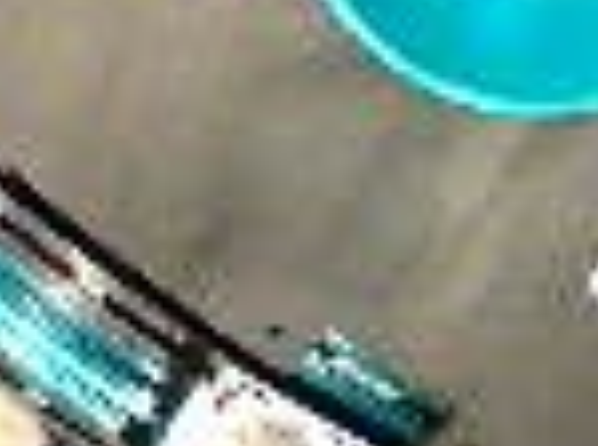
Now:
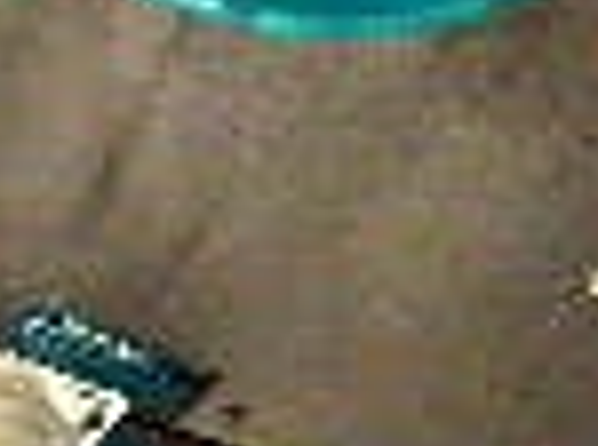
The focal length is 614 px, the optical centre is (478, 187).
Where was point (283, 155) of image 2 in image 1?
[506, 225]
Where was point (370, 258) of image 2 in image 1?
[576, 310]
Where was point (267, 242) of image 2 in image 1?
[494, 294]
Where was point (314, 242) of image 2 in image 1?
[531, 295]
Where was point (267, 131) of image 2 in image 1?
[494, 206]
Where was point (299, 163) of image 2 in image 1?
[518, 231]
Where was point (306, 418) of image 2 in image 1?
out of view
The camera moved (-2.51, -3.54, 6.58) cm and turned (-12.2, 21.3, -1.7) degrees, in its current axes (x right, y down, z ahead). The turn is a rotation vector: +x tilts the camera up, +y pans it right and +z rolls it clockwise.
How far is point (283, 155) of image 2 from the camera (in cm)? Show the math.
Same point in image 1: (506, 225)
Lens distortion: small
Corrected for the turn = (506, 225) rotated by (12.2, -21.3, 1.7) degrees = (269, 88)
Disparity in y = 88 - 155 = -67 px
Pixels from centre = 88 - 187 = -99 px
Depth = (focal length · move down - pixels from centre · move ahead) / disparity = (614 · (-3.54) - (-99) · 6.58) / (-67) = (-2173.56 - (-651.42)) / (-67) = -1522.14 / (-67) = 22.7 cm
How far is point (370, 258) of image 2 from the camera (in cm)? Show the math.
Same point in image 1: (576, 310)
Lens distortion: small
Corrected for the turn = (576, 310) rotated by (12.2, -21.3, 1.7) degrees = (343, 176)
Disparity in y = 176 - 258 = -82 px
Pixels from centre = 176 - 187 = -11 px
Depth = (focal length · move down - pixels from centre · move ahead) / disparity = (614 · (-3.54) - (-11) · 6.58) / (-82) = (-2173.56 - (-72.38)) / (-82) = -2101.18 / (-82) = 25.6 cm
